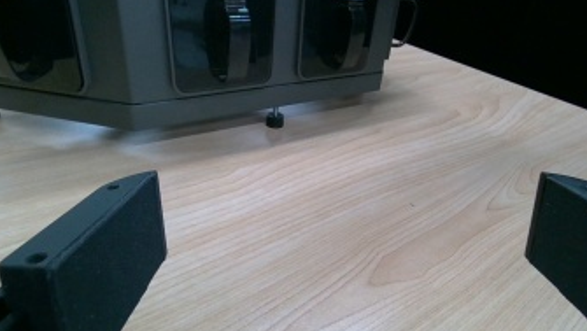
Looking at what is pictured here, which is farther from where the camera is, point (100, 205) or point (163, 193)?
point (163, 193)

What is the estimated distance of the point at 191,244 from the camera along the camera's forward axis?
21.7 cm

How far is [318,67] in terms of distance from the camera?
13.63 inches

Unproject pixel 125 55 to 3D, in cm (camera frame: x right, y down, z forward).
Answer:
(-11.2, -7.4, 25.8)

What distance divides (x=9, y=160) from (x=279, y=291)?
217 mm

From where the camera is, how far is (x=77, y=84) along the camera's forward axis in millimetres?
273

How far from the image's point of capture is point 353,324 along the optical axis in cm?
18.0

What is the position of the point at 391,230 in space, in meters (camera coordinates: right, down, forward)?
(0.063, 0.042, 0.243)

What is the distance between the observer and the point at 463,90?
52.3 centimetres

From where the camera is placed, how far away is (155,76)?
275 millimetres

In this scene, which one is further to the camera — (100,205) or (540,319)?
(540,319)

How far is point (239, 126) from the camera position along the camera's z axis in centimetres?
35.4

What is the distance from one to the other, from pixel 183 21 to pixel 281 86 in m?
0.102

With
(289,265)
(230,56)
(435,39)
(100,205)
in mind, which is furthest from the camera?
(435,39)

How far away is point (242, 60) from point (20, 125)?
0.192m

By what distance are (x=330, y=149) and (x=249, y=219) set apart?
12.1 centimetres

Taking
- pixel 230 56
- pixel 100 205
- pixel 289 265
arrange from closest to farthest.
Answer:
pixel 100 205 → pixel 289 265 → pixel 230 56

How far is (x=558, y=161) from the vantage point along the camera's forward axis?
0.354 meters

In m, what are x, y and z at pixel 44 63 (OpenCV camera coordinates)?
(-0.172, -0.071, 0.269)

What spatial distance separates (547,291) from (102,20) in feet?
1.038

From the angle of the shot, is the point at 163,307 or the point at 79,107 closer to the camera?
the point at 163,307

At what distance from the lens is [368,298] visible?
19.4 centimetres

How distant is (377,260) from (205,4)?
0.682 feet
